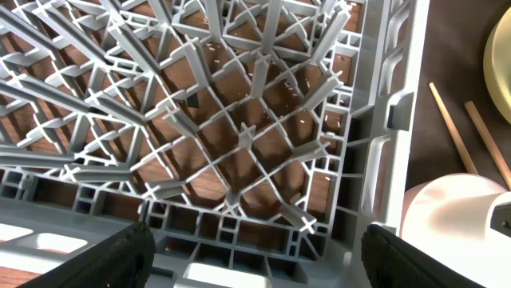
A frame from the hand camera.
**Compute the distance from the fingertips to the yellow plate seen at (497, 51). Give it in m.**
0.339 m

